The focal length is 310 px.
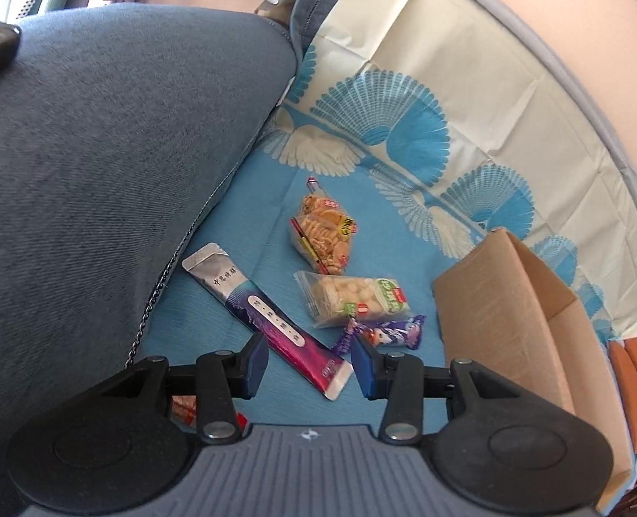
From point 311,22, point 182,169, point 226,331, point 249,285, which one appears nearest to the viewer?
point 182,169

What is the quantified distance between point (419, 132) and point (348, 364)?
0.442 metres

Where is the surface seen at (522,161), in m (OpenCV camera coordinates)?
(0.433, -0.208, 0.528)

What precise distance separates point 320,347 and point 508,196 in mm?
566

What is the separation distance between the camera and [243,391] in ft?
0.308

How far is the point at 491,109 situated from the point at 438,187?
198 mm

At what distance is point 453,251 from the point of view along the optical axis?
1.679 ft

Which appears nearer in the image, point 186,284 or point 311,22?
point 186,284

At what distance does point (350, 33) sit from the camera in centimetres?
40.3

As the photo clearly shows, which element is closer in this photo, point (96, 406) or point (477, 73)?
point (96, 406)

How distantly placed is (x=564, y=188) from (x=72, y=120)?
83.8 centimetres

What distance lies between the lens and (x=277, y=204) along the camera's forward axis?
14.01 inches

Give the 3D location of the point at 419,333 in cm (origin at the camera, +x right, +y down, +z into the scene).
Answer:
(10.5, 7.7, 30.2)

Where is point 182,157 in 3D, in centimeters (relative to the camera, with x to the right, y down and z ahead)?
(-6.7, -5.0, 13.7)

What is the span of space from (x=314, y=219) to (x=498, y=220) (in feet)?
1.691

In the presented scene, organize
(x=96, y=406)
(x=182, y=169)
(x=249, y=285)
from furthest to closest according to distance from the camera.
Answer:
(x=249, y=285) → (x=182, y=169) → (x=96, y=406)

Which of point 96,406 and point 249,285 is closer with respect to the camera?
point 96,406

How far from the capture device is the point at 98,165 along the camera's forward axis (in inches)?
3.17

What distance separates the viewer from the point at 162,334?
0.194 metres

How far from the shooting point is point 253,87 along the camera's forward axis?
240 millimetres

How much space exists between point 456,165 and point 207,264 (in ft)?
1.629

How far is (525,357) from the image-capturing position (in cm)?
22.7

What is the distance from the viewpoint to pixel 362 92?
0.458m
